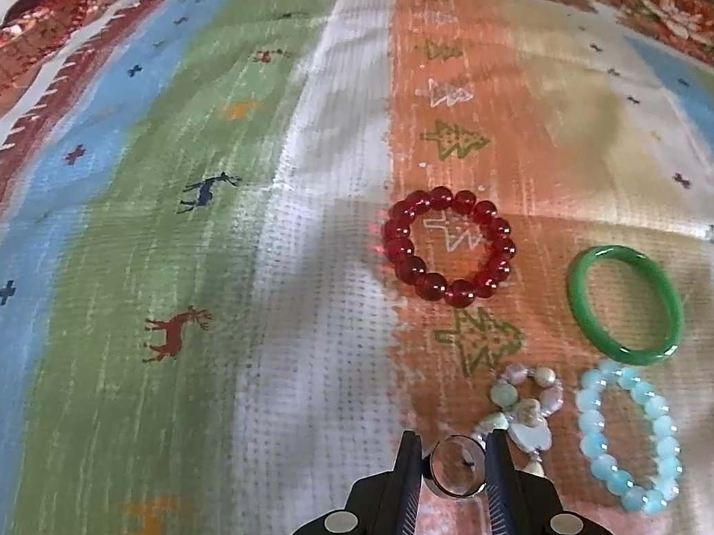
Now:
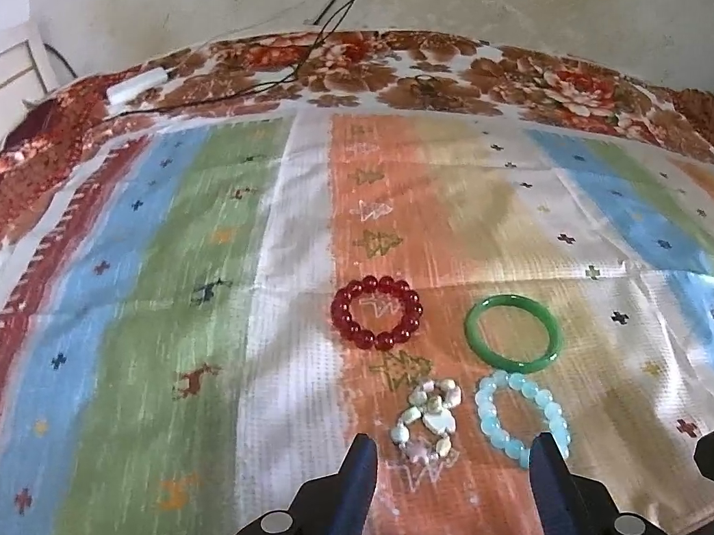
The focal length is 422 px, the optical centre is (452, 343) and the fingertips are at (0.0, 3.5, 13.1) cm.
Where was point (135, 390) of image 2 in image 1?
[94, 345]
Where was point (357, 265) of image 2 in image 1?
[424, 168]
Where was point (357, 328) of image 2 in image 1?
[422, 269]
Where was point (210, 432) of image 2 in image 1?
[194, 427]
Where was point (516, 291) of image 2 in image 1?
[630, 241]
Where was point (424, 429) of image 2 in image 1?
[509, 446]
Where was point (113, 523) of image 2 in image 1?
out of view
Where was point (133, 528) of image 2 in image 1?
out of view
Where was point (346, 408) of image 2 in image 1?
[398, 399]
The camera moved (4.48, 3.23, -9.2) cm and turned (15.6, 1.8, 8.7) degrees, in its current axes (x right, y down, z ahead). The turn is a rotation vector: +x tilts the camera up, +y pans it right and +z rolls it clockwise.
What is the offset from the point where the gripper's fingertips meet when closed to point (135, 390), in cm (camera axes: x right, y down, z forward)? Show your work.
Same point in image 1: (94, 345)
Lens distortion: large, but it mostly cancels out here
With the camera's turn undone = (94, 345) rotated by (-15.6, -1.8, -8.7) degrees = (62, 526)
Shift in y = 526 - 390 = 136 px
Pixels from centre = 526 - 343 = 183 px
Depth = (focal length * move down - pixels from centre * move ahead) / shift = (422 * 3.23 - 183 * (-9.2)) / 136 = (1363.06 - (-1683.6)) / 136 = 3046.66 / 136 = 22.4 cm
Right of the camera ≈ -21.4 cm
Down from the camera ≈ 3.2 cm
From the fingertips = (right, down, depth) - fingertips = (-21.4, 3.2, 22.4) - (0.0, 3.5, 13.1) = (-21.4, -0.3, 9.3) cm
Is that point where the fingertips would close? no
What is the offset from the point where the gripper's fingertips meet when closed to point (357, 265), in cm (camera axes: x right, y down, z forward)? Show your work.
Same point in image 1: (424, 168)
Lens distortion: small
With the camera's turn undone = (424, 168) rotated by (-15.6, -1.8, -8.7) degrees = (397, 298)
Shift in x = 397 - 357 = 40 px
Pixels from centre = 397 - 452 = -55 px
Depth = (focal length * move right - pixels from centre * move ahead) / shift = (422 * 4.48 - (-55) * (-9.2)) / 40 = (1890.56 - 506) / 40 = 1384.56 / 40 = 34.6 cm
Right of the camera ≈ -8.0 cm
Down from the camera ≈ -6.5 cm
From the fingertips = (right, down, depth) - fingertips = (-8.0, -6.5, 34.6) - (0.0, 3.5, 13.1) = (-8.0, -10.0, 21.5) cm
Is that point where the fingertips would close? no
